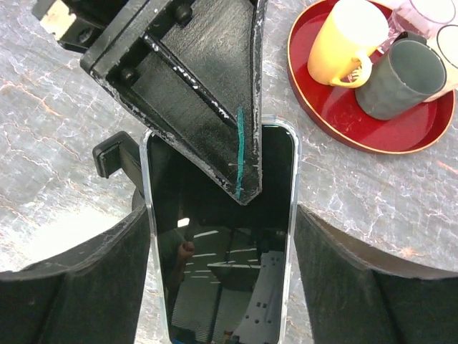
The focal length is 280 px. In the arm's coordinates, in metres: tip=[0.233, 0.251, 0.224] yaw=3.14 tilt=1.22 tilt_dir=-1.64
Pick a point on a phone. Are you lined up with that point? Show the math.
Phone: at (215, 287)
Going straight down, the gripper lands at: (224, 211)
Offset right in the image ≈ 0.000 m
Offset up in the image ≈ -0.039 m
Image right, in the arm's axes = (cos(yaw), sin(yaw)) = (cos(3.14), sin(3.14)) = (-1.000, 0.002)
Image up, in the arm's axes = (-sin(yaw), cos(yaw)) = (-0.002, -1.000)
Move = offset right × image right + offset up × image up = 0.000 × (-1.000, 0.002) + (-0.039) × (-0.002, -1.000) = (0.000, 0.039) m
Target = tip + move = (0.233, 0.251) + (0.000, 0.039) = (0.233, 0.290) m
Distance to move = √(0.000² + 0.039²) = 0.039 m
Lined up (within 0.02 m)? 0.039 ≥ 0.02, so no
